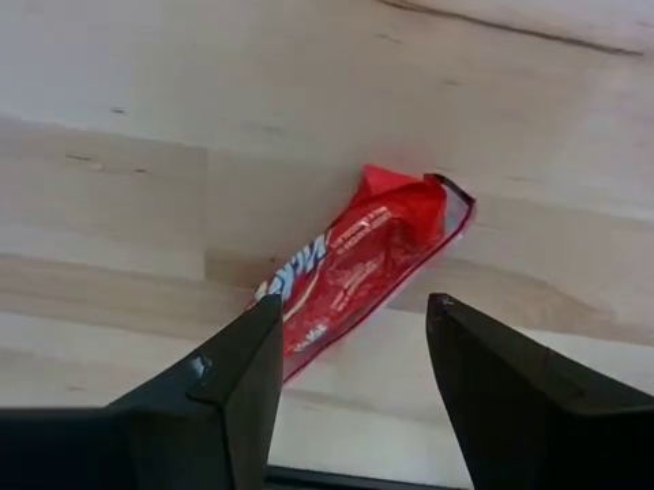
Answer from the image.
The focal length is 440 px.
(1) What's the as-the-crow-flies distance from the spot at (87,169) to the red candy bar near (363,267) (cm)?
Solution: 7.8 centimeters
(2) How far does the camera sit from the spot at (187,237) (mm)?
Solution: 129 millimeters
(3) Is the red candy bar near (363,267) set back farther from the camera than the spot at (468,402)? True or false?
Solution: true
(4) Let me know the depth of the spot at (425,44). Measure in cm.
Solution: 9.7 centimeters
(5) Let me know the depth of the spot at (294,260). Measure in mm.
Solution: 115 millimeters
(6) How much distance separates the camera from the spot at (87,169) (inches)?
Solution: 4.6 inches
